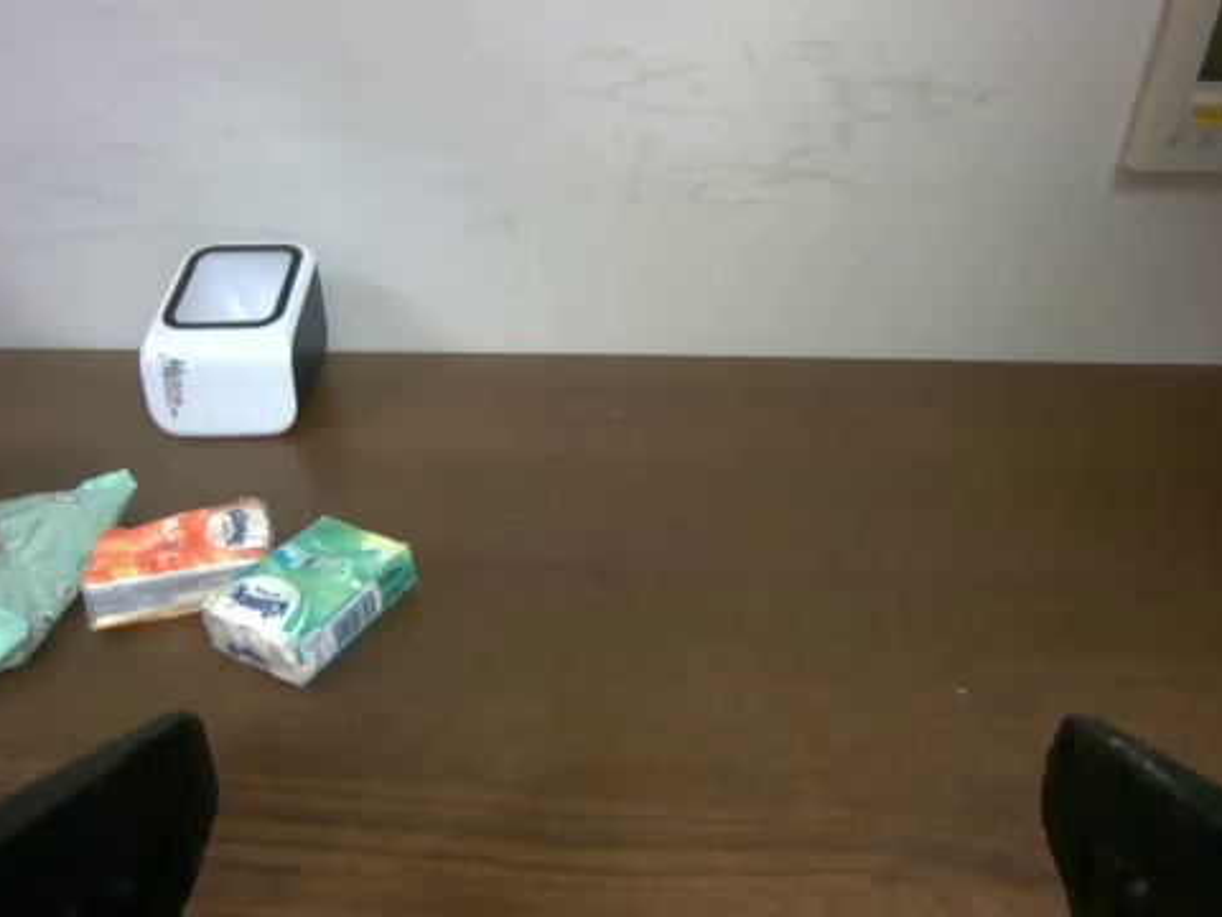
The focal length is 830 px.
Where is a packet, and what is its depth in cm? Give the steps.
Location: (301, 602)
Edge pixels: (239, 658), (376, 535)
Apparent span = √((376 − 239)² + (658 − 535)²) = 184 px
Actual span ≈ 7.3 cm
Distance = focal length × actual span / apparent span = 830 × 7.3 / 184 = 32.9 cm
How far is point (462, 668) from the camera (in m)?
0.34
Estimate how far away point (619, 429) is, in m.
0.53
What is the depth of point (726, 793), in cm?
28.9
